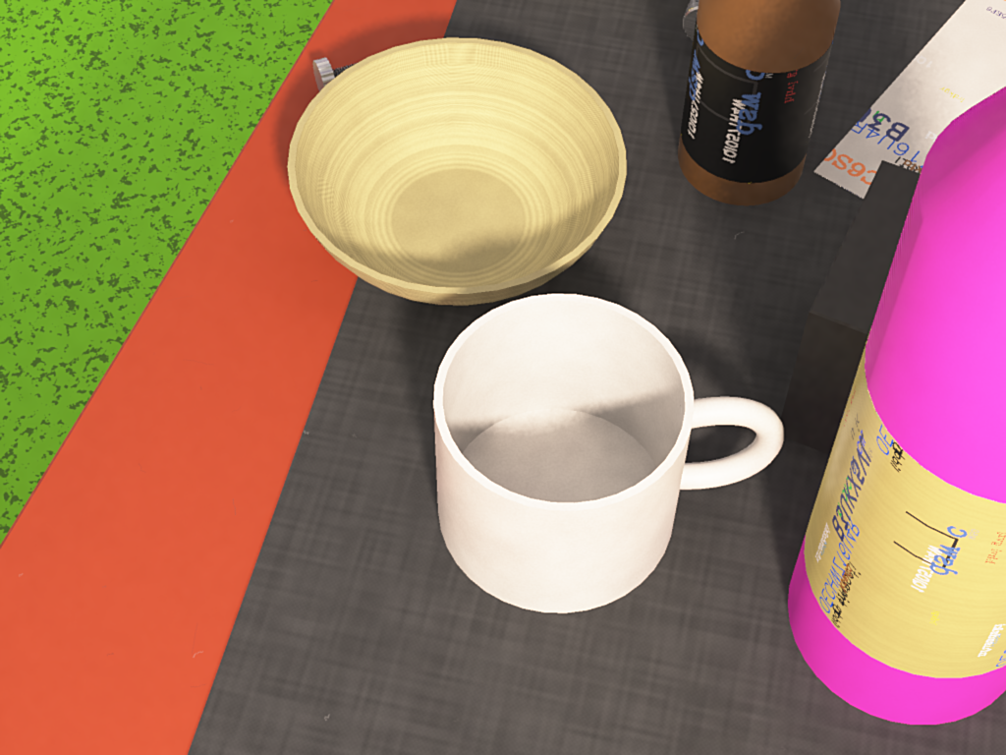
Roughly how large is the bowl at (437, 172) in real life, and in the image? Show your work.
Actual span ~ 13.8 cm
Edges: (288, 172), (626, 172)
Span in the image = 626 - 288 = 338 px
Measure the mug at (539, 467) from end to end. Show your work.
Actual span ~ 11.4 cm
Edges: (450, 551), (671, 345)
Span in the image = sqrt((671 - 450)**2 + (551 - 345)**2) = 302 px
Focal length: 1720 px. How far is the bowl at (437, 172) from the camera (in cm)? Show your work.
Distance from the camera = focal length * actual span / span in the image = 1720 * 13.8 / 338 = 70.2 cm
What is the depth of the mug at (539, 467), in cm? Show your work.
Distance from the camera = focal length * actual span / span in the image = 1720 * 11.4 / 302 = 64.9 cm
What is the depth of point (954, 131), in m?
0.449
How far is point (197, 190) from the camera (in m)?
1.982
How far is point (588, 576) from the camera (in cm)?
61.5
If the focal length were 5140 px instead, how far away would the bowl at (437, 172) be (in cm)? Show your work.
Distance from the camera = focal length * actual span / span in the image = 5140 * 13.8 / 338 = 209.9 cm
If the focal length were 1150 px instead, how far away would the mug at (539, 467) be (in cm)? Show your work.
Distance from the camera = focal length * actual span / span in the image = 1150 * 11.4 / 302 = 43.4 cm
